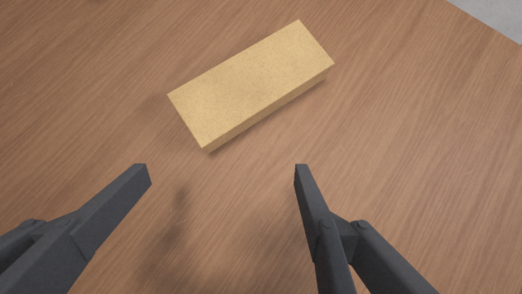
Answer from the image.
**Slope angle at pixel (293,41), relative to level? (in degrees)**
0°

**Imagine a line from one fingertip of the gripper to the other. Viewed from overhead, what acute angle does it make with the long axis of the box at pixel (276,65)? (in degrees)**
35°

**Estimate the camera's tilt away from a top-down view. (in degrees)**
12°

